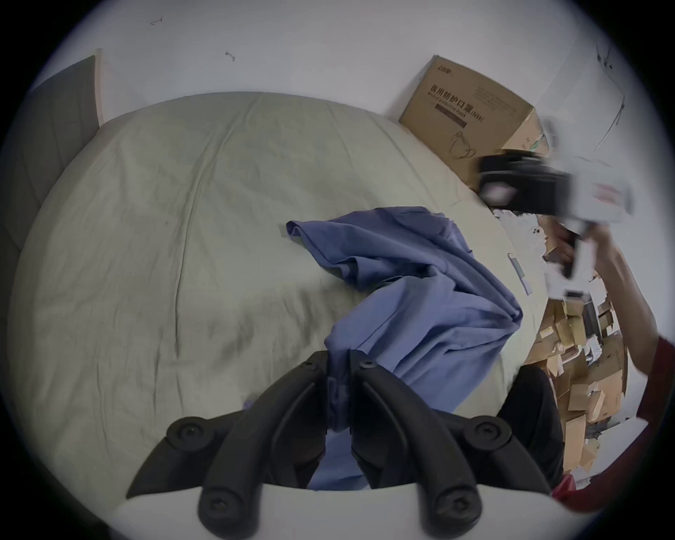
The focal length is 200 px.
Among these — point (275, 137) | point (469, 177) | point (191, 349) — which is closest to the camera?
point (191, 349)

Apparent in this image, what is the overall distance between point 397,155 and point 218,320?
0.609 metres

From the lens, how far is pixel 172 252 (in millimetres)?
176

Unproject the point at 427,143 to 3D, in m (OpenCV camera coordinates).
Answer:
(0.454, -0.646, 0.812)

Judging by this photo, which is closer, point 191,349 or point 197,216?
point 191,349

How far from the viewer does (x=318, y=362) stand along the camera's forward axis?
0.314ft

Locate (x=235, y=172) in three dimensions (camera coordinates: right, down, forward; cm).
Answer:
(-16.4, -15.7, 26.8)

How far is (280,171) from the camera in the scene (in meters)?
0.300

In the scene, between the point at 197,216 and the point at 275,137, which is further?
the point at 275,137

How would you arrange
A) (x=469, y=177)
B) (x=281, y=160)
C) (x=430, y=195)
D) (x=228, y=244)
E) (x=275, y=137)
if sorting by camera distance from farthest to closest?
(x=469, y=177) > (x=430, y=195) > (x=275, y=137) > (x=281, y=160) > (x=228, y=244)

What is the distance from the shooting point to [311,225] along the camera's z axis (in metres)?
0.235

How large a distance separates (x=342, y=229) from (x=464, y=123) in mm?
905

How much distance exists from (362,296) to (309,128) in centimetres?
46.1

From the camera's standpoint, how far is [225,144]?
0.988 ft

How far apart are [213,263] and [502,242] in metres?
0.803

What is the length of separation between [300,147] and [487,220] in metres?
0.656

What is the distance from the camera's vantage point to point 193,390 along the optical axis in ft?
0.412

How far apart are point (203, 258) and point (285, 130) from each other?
0.380 metres

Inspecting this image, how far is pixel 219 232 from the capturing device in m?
0.209

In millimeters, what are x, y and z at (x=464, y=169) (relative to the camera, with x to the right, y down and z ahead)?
(555, -442, 688)

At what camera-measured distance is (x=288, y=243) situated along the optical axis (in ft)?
0.771

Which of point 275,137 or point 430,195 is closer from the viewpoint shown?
point 275,137

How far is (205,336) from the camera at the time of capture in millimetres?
154
